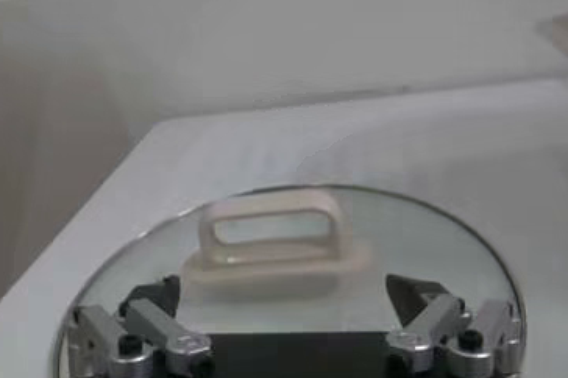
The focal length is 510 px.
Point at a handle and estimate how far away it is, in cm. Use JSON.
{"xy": [281, 250], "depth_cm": 31.6}
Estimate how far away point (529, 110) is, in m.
0.544
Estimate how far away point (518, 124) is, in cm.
51.9
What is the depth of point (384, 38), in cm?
64.0
